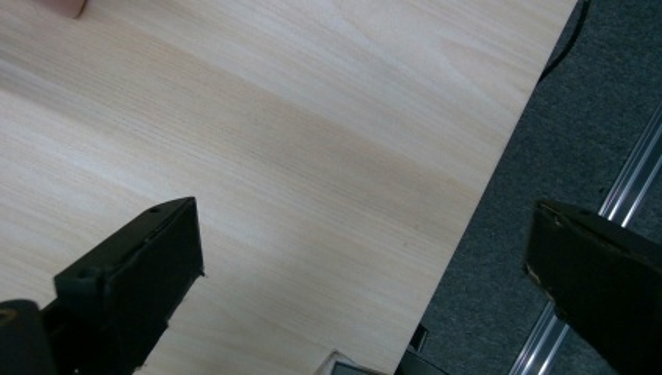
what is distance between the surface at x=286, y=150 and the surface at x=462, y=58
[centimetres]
10.9 cm

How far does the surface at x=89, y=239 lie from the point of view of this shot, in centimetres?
18.6 cm

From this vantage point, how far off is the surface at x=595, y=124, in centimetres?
84.8 cm

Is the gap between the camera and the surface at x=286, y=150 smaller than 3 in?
no

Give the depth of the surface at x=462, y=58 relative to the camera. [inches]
7.3 in

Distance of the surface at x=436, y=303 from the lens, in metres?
0.875 m

